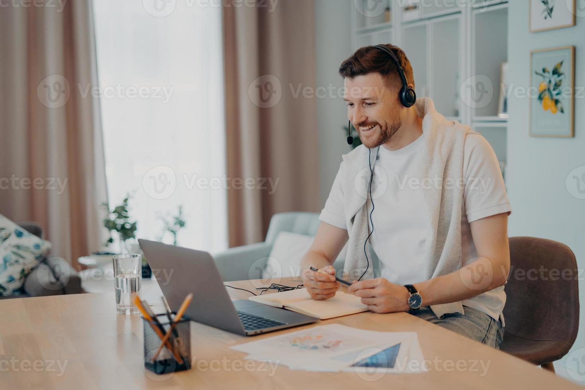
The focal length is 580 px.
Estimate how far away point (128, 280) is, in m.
1.40
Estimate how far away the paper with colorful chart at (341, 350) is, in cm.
107.7
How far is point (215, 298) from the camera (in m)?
1.22
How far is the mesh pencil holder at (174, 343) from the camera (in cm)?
100.3
